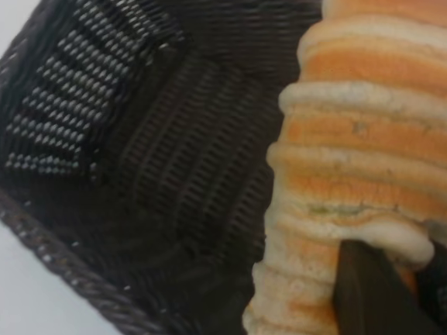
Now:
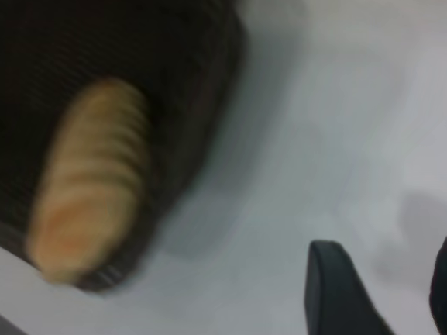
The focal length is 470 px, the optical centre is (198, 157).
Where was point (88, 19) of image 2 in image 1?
[261, 118]
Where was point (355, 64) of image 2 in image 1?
out of view
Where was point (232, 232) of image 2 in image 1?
out of view
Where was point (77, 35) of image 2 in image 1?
[243, 130]
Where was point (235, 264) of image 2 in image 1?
out of view
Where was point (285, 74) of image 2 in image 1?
out of view
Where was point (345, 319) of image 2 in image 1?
on the gripper
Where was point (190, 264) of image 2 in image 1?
out of view
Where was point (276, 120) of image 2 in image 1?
out of view
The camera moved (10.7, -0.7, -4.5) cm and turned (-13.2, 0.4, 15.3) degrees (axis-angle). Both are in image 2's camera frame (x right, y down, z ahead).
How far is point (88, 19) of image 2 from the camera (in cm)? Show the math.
In image 1: (261, 118)
Lens distortion: small
Without the rotation = (261, 118) rotated by (13.2, -0.4, -15.3) degrees = (233, -10)
Disparity in x = 233 - 88 = 145 px
Pixels from centre = 233 - 198 = 35 px
Depth = (focal length · move right - pixels from centre · move ahead) / disparity = (470 · 10.7 - 35 · (-4.5)) / 145 = (5029 - (-157.5)) / 145 = 5186.5 / 145 = 35.8 cm
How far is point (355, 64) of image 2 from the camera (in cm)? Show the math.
In image 1: out of view, so can't triangulate
Estimated depth ≈ 27.7 cm
